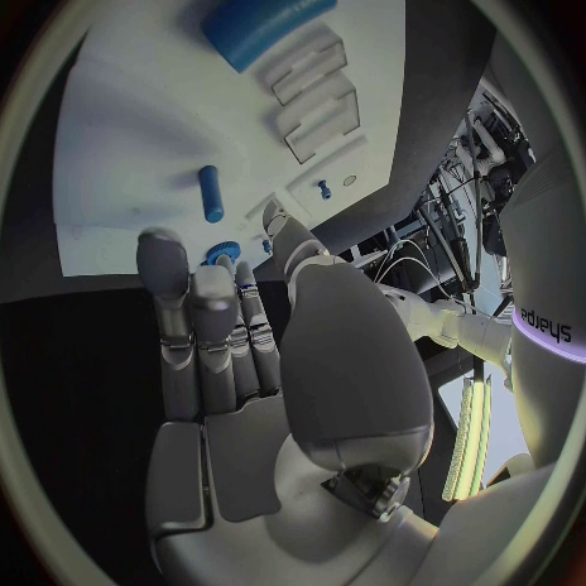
[request] is pixel (272,273) nearer to camera compared to pixel (188,202)
True or false?
[reply] False
[request] Is it more than 20 centimeters from the camera to pixel (216,188)? True or false?
[reply] False
[request] In the actual world, pixel (438,337) is how far from pixel (414,153)?
[reply] 40.7 centimeters
[request] please estimate depth for pixel (414,153)
[reply] 21.3 centimeters
[request] Roughly how far is pixel (188,202) from pixel (272,273) in the actual scene?
[reply] 40.1 centimeters
